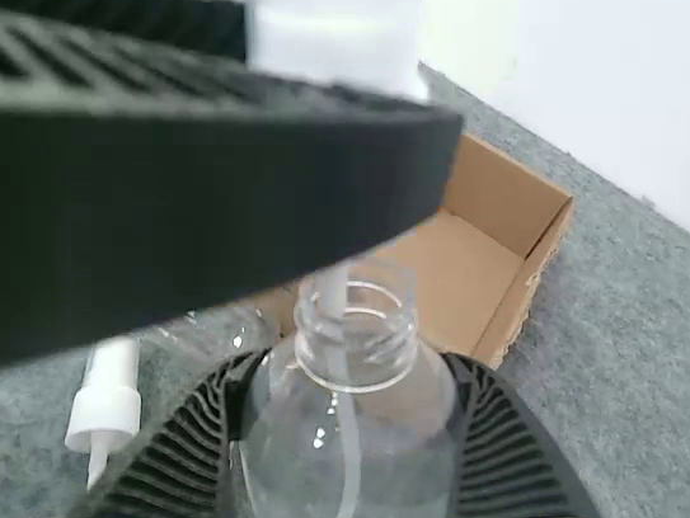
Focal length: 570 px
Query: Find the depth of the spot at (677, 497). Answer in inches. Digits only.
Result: 11
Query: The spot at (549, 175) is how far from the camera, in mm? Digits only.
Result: 451
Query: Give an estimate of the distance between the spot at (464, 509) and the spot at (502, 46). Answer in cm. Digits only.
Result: 47
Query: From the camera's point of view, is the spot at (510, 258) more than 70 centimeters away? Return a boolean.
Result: false
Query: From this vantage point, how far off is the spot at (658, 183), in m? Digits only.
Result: 0.45
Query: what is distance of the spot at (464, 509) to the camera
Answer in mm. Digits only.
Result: 83
